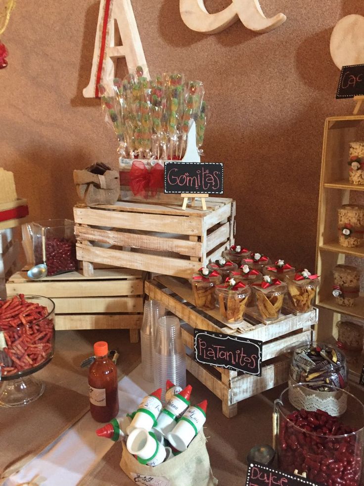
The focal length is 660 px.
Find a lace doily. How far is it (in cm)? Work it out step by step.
Location: (317, 400)
Edge pixels: (288, 394), (346, 406)
Span in pixels = sqrt((346 - 288)^2 + (406 - 394)^2) = 59 px
Actual span: about 14.7 cm
Depth = focal length * actual span / span in pixels = 660 * 14.7 / 59 = 164.4 cm
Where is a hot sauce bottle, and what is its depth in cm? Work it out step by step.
Location: (103, 385)
Edge pixels: (101, 341), (104, 421)
Span in pixels = sqrt((104 - 101)^2 + (421 - 341)^2) = 80 px
Actual span: about 20.2 cm
Depth = focal length * actual span / span in pixels = 660 * 20.2 / 80 = 166.7 cm
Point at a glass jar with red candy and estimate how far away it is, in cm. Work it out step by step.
Location: (55, 245)
Edge pixels: (47, 219), (63, 273)
Span in pixels = sqrt((63 - 47)^2 + (273 - 219)^2) = 56 px
Actual span: about 17.3 cm
Depth = focal length * actual span / span in pixels = 660 * 17.3 / 56 = 203.9 cm
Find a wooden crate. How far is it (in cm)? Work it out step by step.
Location: (260, 332)
Edge pixels: (145, 290), (287, 370)
Span in pixels = sqrt((287 - 145)^2 + (370 - 290)^2) = 163 px
Actual span: about 43.1 cm
Depth = focal length * actual span / span in pixels = 660 * 43.1 / 163 = 174.5 cm
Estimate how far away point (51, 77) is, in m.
2.491
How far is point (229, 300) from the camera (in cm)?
168.9
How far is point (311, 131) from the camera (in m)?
2.013
